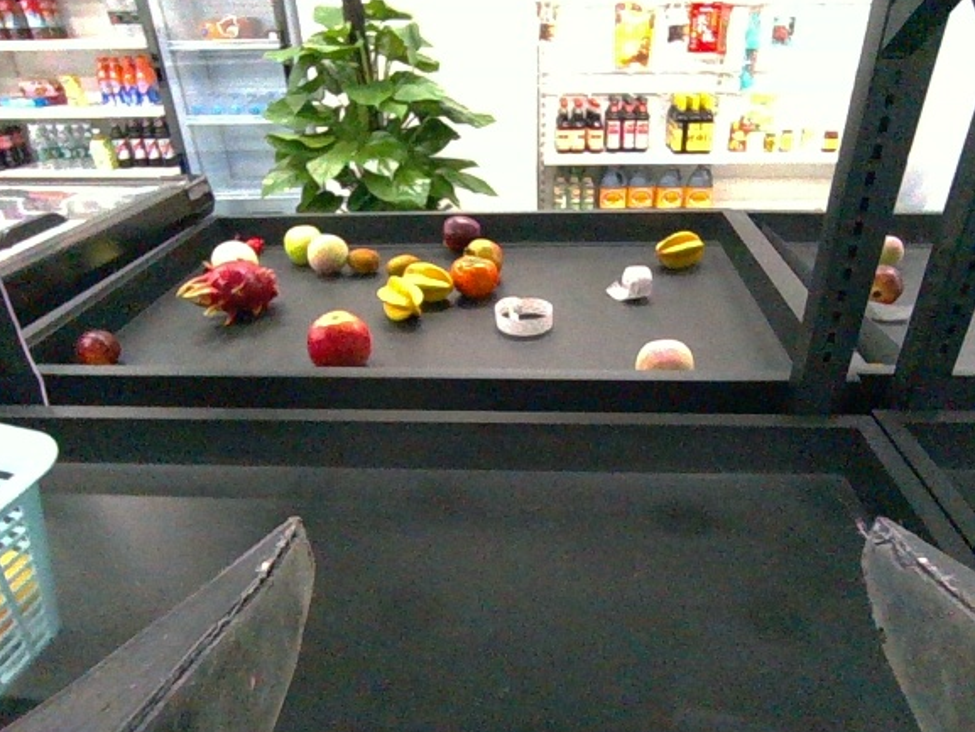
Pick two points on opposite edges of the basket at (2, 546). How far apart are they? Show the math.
Real span ≈ 19.1 cm
Opposite edges: (17, 426), (17, 677)
Span in the image = 677 - 426 = 251 px
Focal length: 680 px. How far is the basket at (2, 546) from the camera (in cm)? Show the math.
Distance = focal length * real span / span in the image = 680 * 19.1 / 251 = 51.7 cm
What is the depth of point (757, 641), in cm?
61.0
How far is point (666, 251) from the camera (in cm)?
131.4
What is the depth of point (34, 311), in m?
1.131
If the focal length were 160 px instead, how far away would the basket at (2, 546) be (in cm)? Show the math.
Distance = focal length * real span / span in the image = 160 * 19.1 / 251 = 12.2 cm
